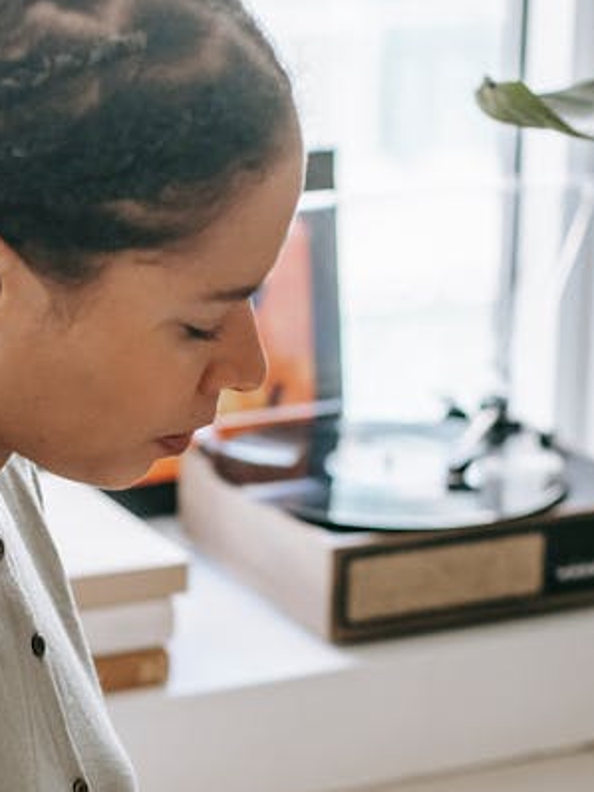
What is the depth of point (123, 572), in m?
1.96
